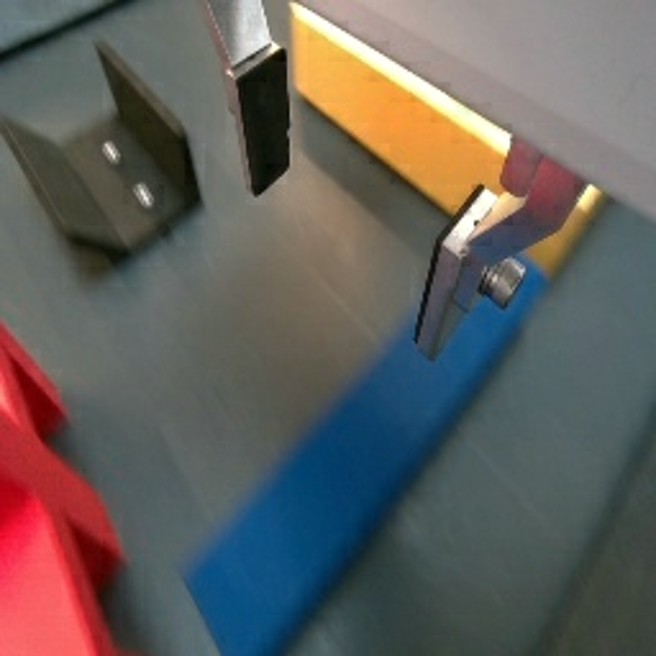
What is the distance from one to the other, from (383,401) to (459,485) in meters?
0.057

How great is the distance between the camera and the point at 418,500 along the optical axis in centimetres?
19.4

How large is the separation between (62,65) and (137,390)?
0.983ft

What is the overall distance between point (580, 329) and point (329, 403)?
155 millimetres

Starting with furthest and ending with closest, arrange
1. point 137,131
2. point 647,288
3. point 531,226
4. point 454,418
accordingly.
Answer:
1. point 137,131
2. point 647,288
3. point 454,418
4. point 531,226

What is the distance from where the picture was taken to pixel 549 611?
17.3 centimetres

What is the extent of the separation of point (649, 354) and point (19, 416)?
1.033 feet

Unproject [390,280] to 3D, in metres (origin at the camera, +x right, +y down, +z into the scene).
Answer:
(0.045, -0.022, 0.255)

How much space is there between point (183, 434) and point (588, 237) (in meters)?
0.276

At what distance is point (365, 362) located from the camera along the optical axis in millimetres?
229

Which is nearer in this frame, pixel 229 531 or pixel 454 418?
pixel 229 531

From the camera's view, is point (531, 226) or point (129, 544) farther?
point (129, 544)

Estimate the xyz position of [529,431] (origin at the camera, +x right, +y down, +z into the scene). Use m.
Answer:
(0.110, 0.041, 0.209)

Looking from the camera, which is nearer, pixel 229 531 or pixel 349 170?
pixel 229 531

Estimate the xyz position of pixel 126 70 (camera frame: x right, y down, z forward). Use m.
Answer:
(-0.138, -0.137, 0.282)

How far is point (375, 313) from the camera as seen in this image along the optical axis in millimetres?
243

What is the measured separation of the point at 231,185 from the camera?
0.971ft

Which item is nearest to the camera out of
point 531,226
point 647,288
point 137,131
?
point 531,226

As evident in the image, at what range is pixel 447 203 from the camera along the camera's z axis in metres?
0.274

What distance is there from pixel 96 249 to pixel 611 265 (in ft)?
1.075

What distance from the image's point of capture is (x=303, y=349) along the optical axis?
9.17 inches

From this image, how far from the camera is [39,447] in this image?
15.4cm

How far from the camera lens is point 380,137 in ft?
0.963
